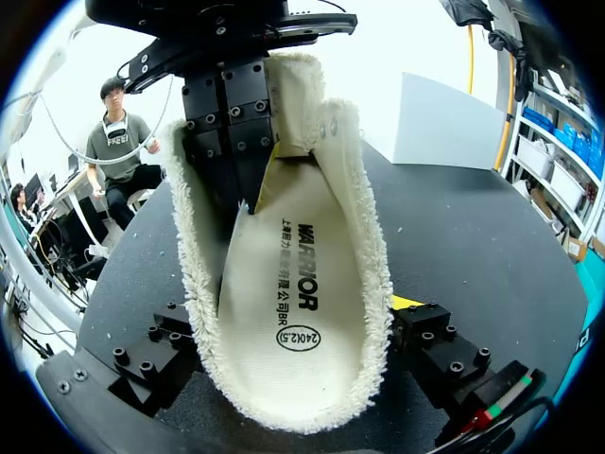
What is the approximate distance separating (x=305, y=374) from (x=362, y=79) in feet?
1.356

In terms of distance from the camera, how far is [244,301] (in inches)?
2.84

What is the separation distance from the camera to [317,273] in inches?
3.24

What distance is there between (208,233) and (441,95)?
32.5 centimetres

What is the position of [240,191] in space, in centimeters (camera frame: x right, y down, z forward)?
(-3.4, -1.8, 10.1)

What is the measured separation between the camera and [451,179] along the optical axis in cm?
23.6

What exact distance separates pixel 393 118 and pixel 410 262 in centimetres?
21.0

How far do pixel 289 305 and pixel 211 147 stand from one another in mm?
84

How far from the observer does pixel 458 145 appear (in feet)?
0.801

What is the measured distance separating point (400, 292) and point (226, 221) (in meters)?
0.118

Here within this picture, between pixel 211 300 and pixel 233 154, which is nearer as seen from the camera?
pixel 211 300

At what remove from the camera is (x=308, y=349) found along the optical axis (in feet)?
0.201

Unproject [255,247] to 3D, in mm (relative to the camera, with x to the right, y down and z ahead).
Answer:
(-22, 10, 90)

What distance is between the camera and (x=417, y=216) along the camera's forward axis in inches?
6.90

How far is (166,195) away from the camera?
0.229m

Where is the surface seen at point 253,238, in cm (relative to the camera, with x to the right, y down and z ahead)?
(-2.4, 0.7, 9.3)

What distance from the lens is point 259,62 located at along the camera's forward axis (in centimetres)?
7.2

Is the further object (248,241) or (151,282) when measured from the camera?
(151,282)

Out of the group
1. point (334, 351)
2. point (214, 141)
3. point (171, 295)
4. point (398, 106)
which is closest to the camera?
point (334, 351)

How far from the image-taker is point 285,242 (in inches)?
3.63

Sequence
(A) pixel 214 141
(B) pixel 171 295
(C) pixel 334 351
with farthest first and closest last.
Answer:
(B) pixel 171 295, (A) pixel 214 141, (C) pixel 334 351

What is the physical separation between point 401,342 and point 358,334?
0.72 inches

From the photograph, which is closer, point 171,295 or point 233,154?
point 233,154
